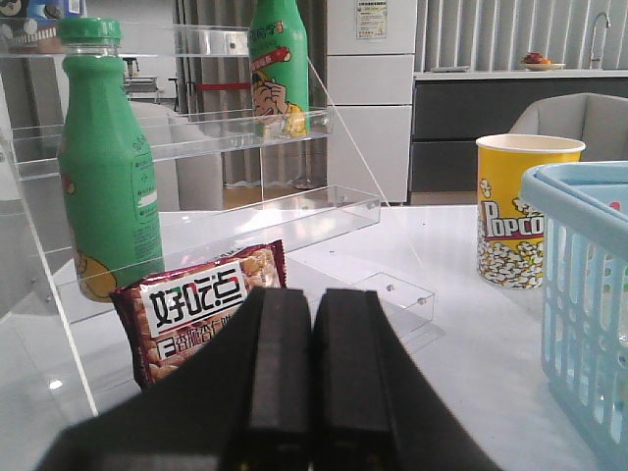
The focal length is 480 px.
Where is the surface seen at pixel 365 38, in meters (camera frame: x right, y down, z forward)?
(0.339, -1.173, 3.238)

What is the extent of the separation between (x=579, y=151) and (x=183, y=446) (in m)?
0.579

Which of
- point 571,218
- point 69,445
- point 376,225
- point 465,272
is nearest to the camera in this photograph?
point 69,445

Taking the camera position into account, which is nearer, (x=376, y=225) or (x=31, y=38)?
(x=31, y=38)

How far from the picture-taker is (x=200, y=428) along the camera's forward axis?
67mm

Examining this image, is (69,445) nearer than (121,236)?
Yes

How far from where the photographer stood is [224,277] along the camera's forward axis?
37.5 cm

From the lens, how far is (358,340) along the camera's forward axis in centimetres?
9.3

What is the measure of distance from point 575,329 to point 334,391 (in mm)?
345

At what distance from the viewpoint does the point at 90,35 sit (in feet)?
1.060

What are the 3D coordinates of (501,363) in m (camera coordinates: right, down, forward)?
(0.176, 0.141, 0.457)

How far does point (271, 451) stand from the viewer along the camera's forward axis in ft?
0.238

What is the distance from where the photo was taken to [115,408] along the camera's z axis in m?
0.070

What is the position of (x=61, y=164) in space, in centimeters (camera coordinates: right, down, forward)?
(-18.1, -3.5, 34.6)

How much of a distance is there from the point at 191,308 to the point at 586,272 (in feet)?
0.920

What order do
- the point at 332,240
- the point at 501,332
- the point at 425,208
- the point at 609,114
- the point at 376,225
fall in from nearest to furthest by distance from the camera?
1. the point at 501,332
2. the point at 332,240
3. the point at 376,225
4. the point at 425,208
5. the point at 609,114

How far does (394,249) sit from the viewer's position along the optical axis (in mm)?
733

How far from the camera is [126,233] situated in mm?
360

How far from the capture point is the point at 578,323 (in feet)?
1.164

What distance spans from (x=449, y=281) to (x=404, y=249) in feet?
0.386

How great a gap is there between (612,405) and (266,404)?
1.096 feet

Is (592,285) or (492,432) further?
(492,432)

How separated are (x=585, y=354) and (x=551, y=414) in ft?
0.235
